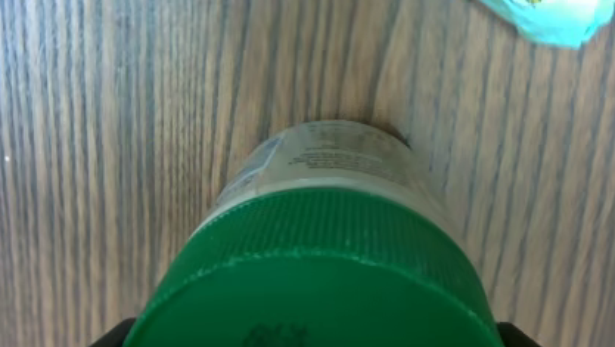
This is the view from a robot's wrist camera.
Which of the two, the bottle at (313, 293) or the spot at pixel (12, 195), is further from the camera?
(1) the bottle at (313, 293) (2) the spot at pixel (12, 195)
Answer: (2)
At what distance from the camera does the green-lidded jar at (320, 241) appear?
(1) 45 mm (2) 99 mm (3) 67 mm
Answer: (3)
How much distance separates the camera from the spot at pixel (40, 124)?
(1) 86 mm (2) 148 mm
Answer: (2)
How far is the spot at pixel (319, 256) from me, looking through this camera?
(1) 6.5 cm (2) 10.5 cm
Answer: (1)
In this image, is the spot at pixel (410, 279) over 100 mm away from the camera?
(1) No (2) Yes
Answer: (1)
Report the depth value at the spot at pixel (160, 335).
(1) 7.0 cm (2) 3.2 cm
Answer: (1)
